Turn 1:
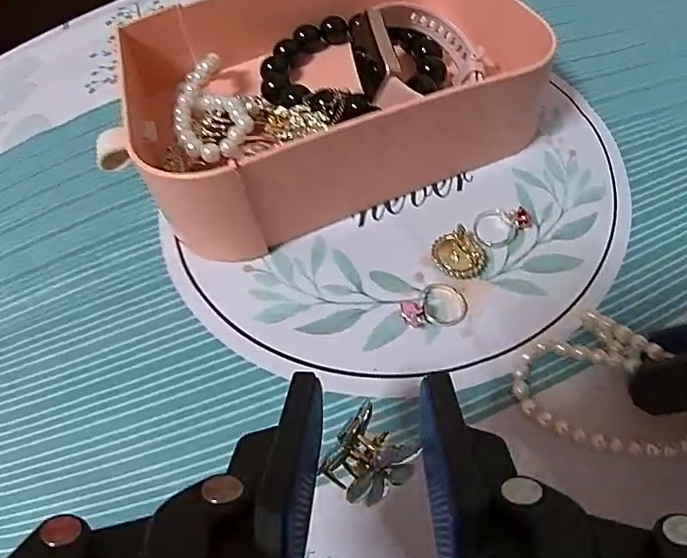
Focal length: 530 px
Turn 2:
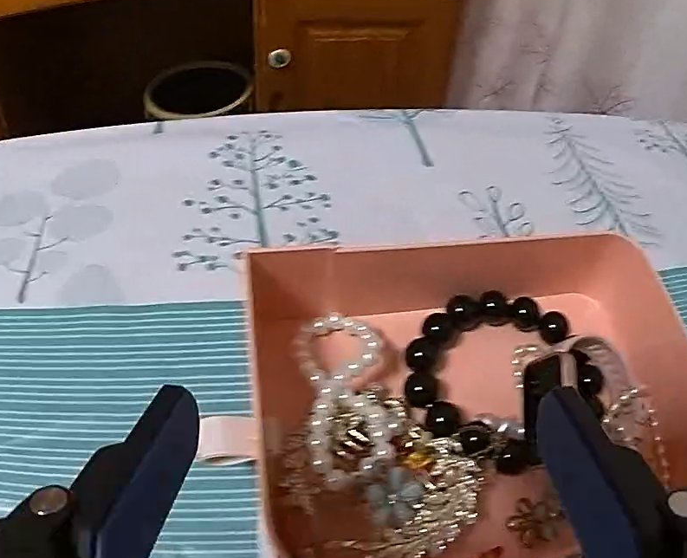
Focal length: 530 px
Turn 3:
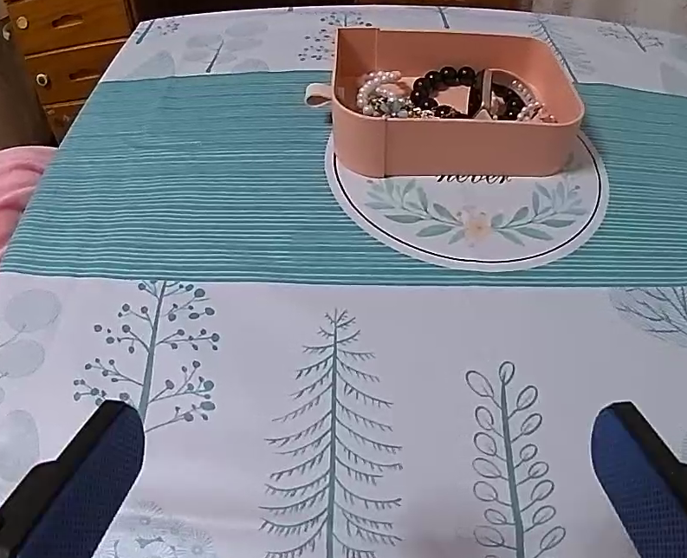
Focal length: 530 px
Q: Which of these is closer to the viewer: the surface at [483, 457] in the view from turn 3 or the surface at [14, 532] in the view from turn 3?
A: the surface at [14, 532] in the view from turn 3
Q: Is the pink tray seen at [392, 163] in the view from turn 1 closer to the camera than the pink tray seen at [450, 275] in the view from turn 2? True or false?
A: true
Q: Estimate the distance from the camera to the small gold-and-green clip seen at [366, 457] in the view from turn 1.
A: approximately 6.2 in
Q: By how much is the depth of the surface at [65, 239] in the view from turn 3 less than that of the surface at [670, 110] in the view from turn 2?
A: 6.1 in
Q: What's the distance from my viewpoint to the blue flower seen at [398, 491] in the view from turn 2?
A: approximately 6.7 in
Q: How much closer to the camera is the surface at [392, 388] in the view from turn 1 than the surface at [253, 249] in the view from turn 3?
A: 6.0 in
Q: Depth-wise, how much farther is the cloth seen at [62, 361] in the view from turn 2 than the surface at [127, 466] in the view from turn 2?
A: approximately 5.4 in
